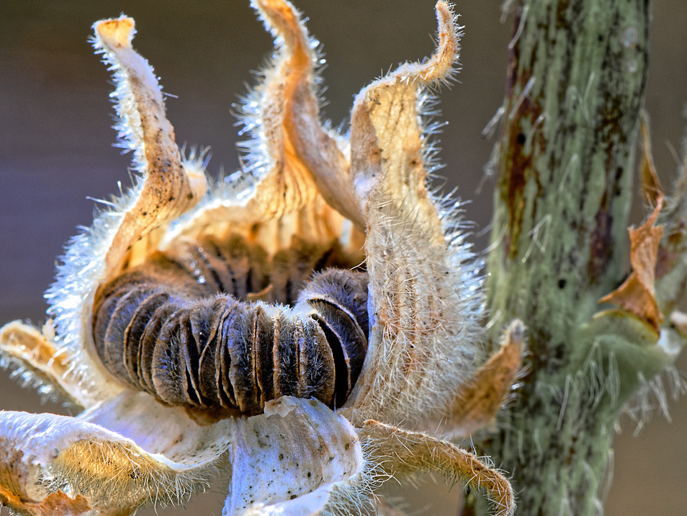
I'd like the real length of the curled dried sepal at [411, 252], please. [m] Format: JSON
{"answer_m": 0.02}

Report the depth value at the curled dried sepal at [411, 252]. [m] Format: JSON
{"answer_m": 0.06}

